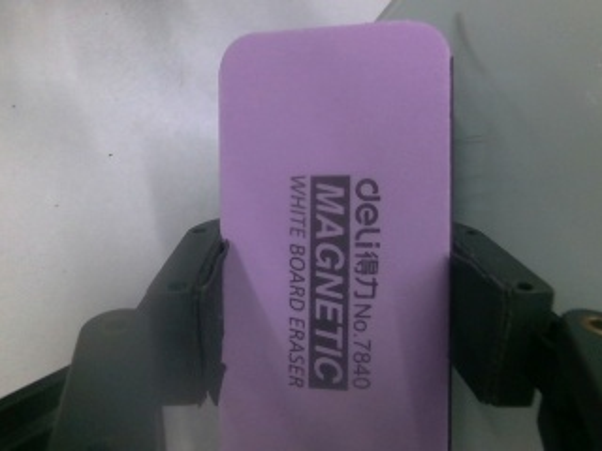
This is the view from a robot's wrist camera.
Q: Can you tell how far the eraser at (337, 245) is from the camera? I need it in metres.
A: About 0.076 m from the camera.
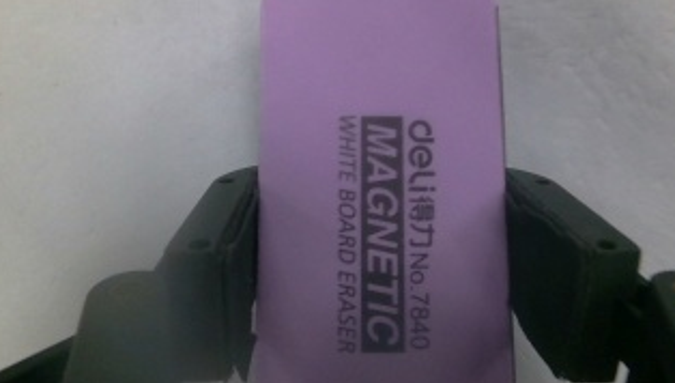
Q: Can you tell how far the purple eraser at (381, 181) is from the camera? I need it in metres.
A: About 0.081 m from the camera.
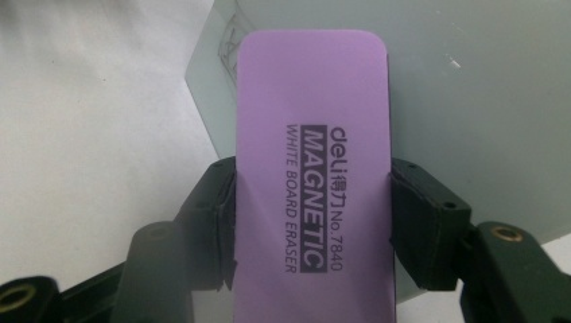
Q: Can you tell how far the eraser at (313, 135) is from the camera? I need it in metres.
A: About 0.084 m from the camera.
